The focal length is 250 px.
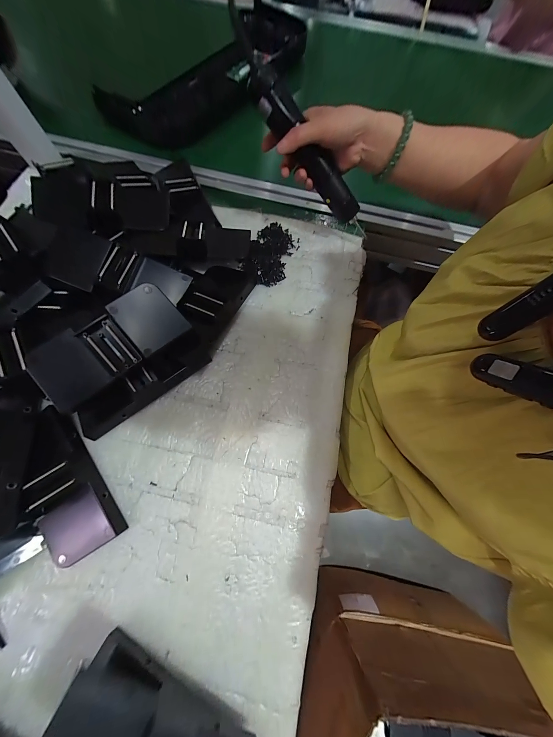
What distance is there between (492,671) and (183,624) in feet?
2.591

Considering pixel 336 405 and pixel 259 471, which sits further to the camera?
pixel 336 405

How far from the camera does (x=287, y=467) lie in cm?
30.7

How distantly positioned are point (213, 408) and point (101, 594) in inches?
8.52

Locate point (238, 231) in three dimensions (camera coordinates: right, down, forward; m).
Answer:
(-0.060, -0.213, 0.394)

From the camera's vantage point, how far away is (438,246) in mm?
458

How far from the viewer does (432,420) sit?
20.4 cm

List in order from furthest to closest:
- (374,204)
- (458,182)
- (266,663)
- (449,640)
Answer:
1. (449,640)
2. (374,204)
3. (458,182)
4. (266,663)

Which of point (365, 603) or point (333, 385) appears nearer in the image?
point (333, 385)

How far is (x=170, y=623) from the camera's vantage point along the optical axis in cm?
25.6

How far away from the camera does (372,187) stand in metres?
0.391

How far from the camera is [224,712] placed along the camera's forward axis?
225mm

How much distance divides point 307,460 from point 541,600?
0.201 meters

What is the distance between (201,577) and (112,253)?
1.267ft

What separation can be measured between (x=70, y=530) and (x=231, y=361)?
254 millimetres

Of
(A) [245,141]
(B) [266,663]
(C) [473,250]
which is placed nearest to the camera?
(C) [473,250]

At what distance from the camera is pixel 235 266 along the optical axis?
39.0 centimetres

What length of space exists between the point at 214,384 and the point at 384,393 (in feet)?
0.680

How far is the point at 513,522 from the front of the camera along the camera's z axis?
0.490 ft

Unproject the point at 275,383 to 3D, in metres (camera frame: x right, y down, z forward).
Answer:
(-0.001, 0.020, 0.341)

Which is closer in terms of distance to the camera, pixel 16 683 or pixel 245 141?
pixel 16 683

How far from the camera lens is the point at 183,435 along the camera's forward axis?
1.023ft

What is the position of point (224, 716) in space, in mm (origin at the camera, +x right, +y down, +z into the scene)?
(-45, 305, 222)
